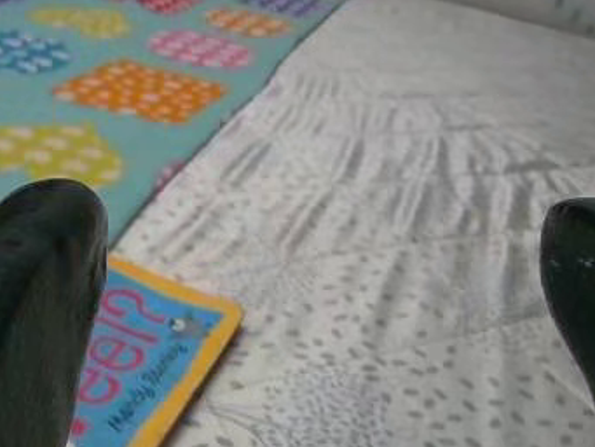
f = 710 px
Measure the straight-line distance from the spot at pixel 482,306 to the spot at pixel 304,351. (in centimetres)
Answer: 13.6 centimetres.
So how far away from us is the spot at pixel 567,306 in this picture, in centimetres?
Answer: 9.8 centimetres.
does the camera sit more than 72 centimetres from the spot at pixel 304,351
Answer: Nope.
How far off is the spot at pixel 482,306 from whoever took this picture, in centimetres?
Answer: 46.1 centimetres.
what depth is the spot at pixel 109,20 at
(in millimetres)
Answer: 839 millimetres.
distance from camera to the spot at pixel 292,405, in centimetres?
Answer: 35.2 centimetres.
